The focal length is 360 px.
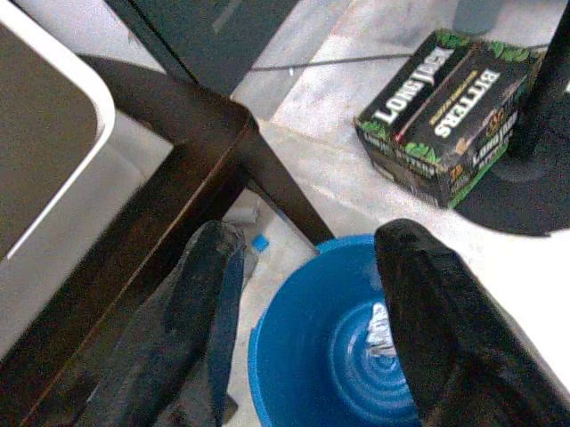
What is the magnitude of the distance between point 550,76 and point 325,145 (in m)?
0.429

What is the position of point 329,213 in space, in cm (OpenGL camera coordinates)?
(9.4, -0.2, -74.9)

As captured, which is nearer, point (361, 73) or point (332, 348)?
point (332, 348)

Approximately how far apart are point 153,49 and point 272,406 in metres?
0.723

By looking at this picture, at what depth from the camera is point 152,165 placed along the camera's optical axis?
1.160ft

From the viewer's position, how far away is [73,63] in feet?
0.655

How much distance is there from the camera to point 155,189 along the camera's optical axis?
0.340m

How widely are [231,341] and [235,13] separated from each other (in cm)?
94.7

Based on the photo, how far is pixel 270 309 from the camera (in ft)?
1.481

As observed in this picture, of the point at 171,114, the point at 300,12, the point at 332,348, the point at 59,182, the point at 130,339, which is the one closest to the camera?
the point at 130,339

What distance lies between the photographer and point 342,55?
34.38 inches

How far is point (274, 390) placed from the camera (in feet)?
1.427

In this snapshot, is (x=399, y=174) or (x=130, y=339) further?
(x=399, y=174)

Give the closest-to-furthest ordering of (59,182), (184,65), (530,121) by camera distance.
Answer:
(59,182), (530,121), (184,65)

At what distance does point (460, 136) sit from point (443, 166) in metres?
0.053

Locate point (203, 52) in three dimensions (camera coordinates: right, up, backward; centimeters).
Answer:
(-19.0, 38.0, -84.9)

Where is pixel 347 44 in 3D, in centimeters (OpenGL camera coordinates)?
(15.7, 41.5, -87.8)

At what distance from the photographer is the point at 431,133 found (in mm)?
554

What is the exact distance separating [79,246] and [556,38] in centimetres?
58.8

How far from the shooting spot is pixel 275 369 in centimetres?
45.8

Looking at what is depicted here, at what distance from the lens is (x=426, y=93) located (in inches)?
22.97

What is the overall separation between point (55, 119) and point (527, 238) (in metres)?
0.667

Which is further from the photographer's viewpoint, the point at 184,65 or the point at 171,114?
the point at 184,65
